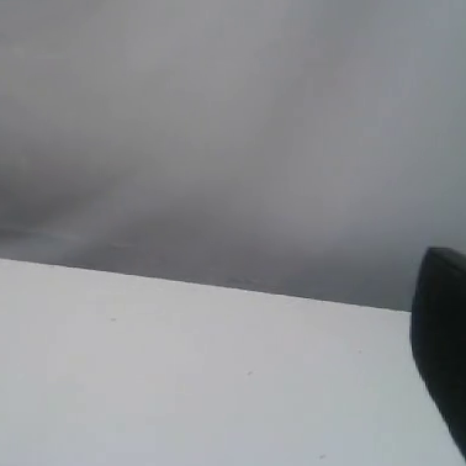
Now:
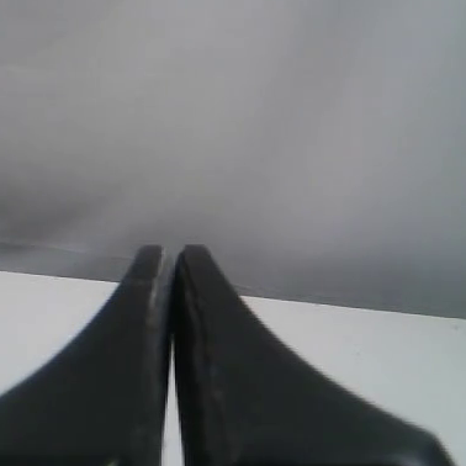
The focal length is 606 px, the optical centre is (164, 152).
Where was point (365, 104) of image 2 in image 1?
[373, 100]
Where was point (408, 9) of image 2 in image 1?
[421, 4]
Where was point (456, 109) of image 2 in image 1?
out of view
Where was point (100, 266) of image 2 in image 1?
[96, 256]
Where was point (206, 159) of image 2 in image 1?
[209, 151]
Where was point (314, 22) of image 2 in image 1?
[325, 15]
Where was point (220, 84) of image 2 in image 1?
[226, 75]
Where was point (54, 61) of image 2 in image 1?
[57, 46]
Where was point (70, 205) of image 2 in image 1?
[69, 193]
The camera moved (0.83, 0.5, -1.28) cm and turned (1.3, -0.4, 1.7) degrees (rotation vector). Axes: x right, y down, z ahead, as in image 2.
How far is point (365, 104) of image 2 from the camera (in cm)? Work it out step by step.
In image 1: (373, 100)
Lens distortion: small
Corrected for the turn = (373, 100) rotated by (-1.3, 0.4, -1.7) degrees = (376, 107)
Parallax in x = 376 − 365 = 11 px
Pixels from centre = 376 − 164 = 212 px
Depth = (focal length × move right − pixels from centre × move ahead) ÷ parallax = (606 × 0.83 − 212 × (-1.28)) ÷ 11 = (502.98 − (-271.36)) ÷ 11 = 774.34 ÷ 11 = 70.4 cm
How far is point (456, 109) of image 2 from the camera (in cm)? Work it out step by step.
In image 1: out of view, so can't triangulate
Depth ≈ 68.0 cm
